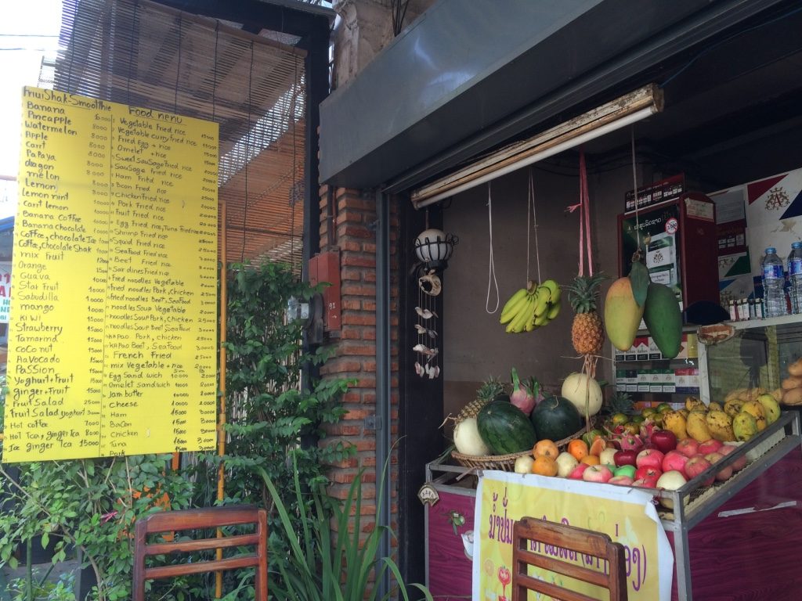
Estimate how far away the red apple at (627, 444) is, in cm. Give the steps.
Edge pixels: (615, 440), (643, 442)
Physical size ≈ 12.1 cm
Size in the image = √((643 − 615)² + (442 − 440)²) = 28 px
Focal length ≈ 630 px
Depth = focal length × physical size / size in the image = 630 × 12.1 / 28 = 272.2 cm
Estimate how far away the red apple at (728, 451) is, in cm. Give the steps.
Edge pixels: (723, 442), (741, 469)
Physical size ≈ 12.4 cm
Size in the image = √((741 − 723)² + (469 − 442)²) = 32 px
Depth = focal length × physical size / size in the image = 630 × 12.4 / 32 = 244.1 cm
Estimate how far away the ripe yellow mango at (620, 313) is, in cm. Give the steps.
Edge pixels: (623, 277), (623, 351)
Physical size ≈ 31.3 cm
Size in the image = 351 − 277 = 74 px
Depth = focal length × physical size / size in the image = 630 × 31.3 / 74 = 266.5 cm
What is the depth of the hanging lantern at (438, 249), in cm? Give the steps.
Edge pixels: (414, 242), (457, 242)
Physical size ≈ 24.7 cm
Size in the image = 457 − 414 = 43 px
Depth = focal length × physical size / size in the image = 630 × 24.7 / 43 = 361.9 cm
